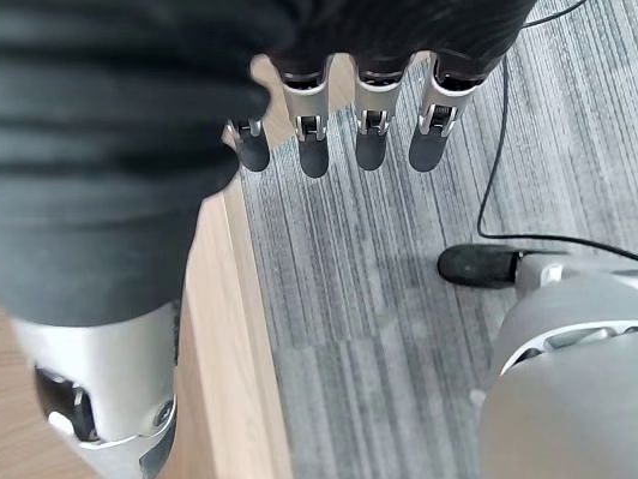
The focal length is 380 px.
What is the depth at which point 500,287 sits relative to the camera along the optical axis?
57.4cm

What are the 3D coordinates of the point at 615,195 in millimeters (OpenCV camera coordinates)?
(420, -62, 567)

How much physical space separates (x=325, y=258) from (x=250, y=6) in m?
0.633

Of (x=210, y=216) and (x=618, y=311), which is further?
(x=210, y=216)

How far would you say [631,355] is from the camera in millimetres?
157

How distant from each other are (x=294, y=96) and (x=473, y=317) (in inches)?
21.92

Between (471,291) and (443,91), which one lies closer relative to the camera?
(443,91)

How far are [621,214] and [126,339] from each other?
682 millimetres

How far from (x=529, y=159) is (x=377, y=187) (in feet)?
0.748

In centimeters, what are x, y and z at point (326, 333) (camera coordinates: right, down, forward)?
(1.4, 16.7, 67.0)

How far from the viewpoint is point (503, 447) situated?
0.572 ft

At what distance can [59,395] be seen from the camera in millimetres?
69

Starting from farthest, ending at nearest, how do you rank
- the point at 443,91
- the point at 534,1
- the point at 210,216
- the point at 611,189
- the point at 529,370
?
the point at 210,216
the point at 611,189
the point at 529,370
the point at 443,91
the point at 534,1

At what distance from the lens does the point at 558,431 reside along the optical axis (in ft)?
0.486

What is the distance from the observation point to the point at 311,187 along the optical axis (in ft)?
2.290

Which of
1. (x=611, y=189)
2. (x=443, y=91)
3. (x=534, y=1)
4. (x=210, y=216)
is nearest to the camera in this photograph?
(x=534, y=1)

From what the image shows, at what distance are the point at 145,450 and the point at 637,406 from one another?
0.158 m

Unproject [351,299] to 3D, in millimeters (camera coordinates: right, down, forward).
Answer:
(57, 105, 661)

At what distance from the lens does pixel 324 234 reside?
2.246ft

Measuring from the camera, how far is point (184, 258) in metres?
0.068

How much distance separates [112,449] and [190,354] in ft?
2.059

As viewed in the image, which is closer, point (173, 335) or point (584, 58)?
point (173, 335)

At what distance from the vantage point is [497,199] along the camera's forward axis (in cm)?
60.7
